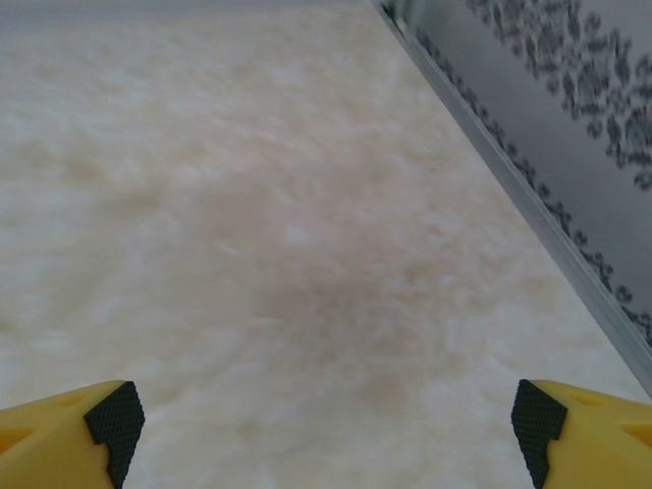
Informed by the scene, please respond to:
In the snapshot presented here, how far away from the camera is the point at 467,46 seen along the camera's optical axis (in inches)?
18.28

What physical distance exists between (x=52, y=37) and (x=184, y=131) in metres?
0.209

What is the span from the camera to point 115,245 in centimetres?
28.7

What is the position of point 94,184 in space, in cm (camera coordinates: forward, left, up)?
(31.4, 18.3, 5.1)

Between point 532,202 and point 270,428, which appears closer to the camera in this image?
point 270,428

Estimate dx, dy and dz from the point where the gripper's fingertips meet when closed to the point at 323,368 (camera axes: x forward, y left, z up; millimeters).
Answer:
(158, 2, -40)

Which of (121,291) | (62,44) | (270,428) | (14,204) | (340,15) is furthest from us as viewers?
(340,15)

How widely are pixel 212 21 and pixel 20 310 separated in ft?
1.206

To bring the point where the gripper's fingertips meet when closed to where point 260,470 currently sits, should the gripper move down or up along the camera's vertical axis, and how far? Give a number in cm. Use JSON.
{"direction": "down", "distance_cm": 8.6}

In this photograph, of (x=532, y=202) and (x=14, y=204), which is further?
(x=532, y=202)

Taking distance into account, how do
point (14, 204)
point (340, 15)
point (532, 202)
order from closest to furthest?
point (14, 204) → point (532, 202) → point (340, 15)

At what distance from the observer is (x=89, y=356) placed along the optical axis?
0.243 metres

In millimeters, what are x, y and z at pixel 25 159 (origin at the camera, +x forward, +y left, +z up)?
(322, 244, 73)

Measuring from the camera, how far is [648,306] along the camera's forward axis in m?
0.314

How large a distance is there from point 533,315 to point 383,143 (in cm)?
19.3

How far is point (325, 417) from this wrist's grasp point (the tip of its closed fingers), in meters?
0.156

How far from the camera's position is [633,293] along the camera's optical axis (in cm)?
32.4

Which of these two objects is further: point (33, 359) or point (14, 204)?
point (14, 204)

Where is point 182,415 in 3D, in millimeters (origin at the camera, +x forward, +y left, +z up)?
(230, 83, -96)

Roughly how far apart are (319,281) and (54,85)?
12.63 inches

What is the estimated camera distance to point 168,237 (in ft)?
0.965

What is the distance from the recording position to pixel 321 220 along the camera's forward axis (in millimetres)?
315

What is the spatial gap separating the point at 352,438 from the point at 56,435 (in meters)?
0.191

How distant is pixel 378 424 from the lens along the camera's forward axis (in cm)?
23.6

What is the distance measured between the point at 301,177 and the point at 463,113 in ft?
0.628

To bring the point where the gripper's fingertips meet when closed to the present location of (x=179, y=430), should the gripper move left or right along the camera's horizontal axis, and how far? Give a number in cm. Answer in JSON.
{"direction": "left", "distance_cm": 8.4}

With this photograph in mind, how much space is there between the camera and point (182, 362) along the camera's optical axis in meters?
0.246
